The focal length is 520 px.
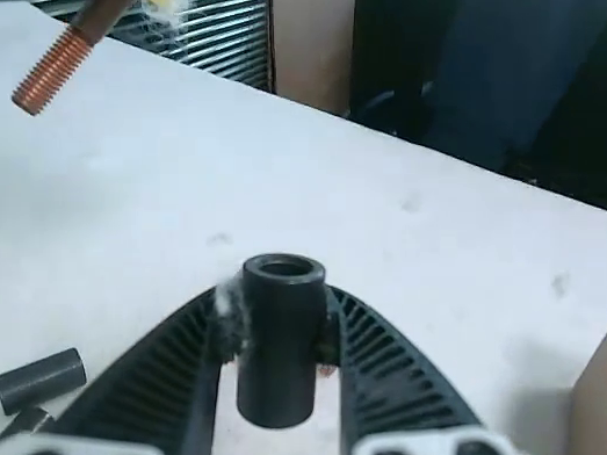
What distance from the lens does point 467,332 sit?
0.977ft

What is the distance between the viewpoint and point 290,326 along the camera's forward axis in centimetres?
12.3

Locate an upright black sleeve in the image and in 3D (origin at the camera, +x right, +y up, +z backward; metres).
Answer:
(281, 329), at (-0.005, -0.024, -0.123)

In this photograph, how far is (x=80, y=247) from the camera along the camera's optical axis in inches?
12.42

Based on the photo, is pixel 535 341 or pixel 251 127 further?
pixel 251 127

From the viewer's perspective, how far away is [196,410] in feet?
0.30

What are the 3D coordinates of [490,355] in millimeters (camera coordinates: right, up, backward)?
(101, -69, -286)

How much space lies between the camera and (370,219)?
37.5cm

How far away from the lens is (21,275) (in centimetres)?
29.2

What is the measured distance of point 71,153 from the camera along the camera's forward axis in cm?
39.8

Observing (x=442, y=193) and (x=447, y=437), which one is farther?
(x=442, y=193)

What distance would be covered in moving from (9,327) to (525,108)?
42.9cm

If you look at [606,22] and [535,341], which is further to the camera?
[606,22]

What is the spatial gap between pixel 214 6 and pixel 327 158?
2.577 feet

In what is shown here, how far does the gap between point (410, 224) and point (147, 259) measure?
0.598 ft

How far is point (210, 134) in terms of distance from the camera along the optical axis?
45.1 cm

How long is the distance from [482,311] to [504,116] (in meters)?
0.23

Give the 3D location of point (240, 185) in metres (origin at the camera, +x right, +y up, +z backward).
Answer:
(-0.047, 0.032, -0.392)
